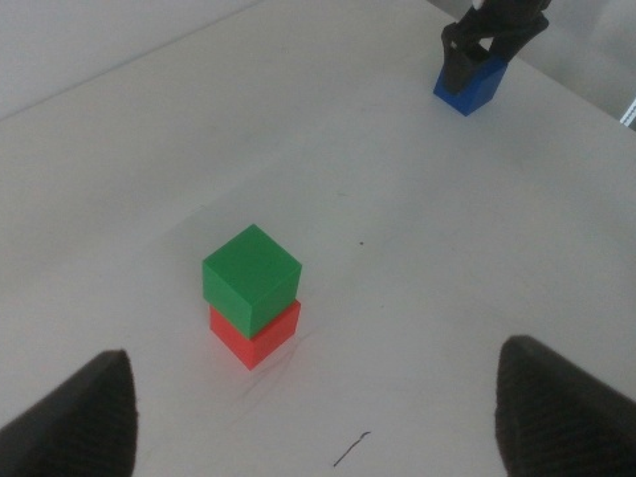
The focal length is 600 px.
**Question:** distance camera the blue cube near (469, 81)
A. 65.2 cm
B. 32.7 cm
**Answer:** A

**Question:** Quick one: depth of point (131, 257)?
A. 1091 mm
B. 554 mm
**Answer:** B

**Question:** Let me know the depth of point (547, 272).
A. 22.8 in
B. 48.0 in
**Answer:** A

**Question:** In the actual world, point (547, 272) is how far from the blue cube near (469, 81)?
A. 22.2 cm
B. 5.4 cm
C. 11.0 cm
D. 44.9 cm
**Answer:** A

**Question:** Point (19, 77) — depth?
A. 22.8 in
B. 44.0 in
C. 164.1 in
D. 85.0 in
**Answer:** A

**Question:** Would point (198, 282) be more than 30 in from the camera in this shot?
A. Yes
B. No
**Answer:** B

